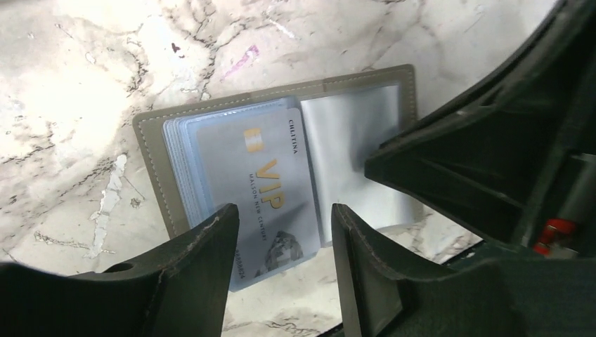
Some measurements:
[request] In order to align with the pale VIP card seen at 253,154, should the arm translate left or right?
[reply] left
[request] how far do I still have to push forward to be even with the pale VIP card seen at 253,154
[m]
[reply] 0.026
